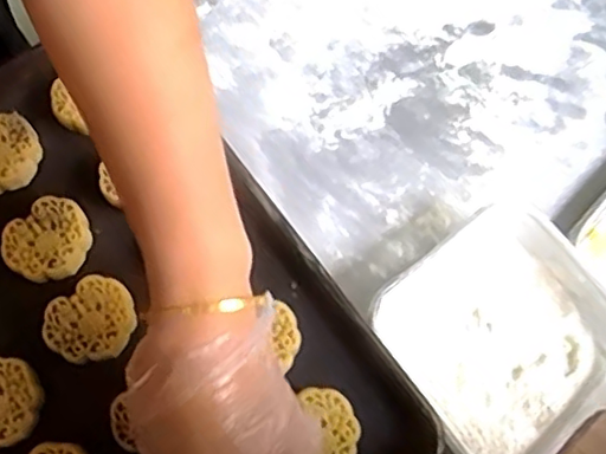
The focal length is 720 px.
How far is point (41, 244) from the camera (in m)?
0.49
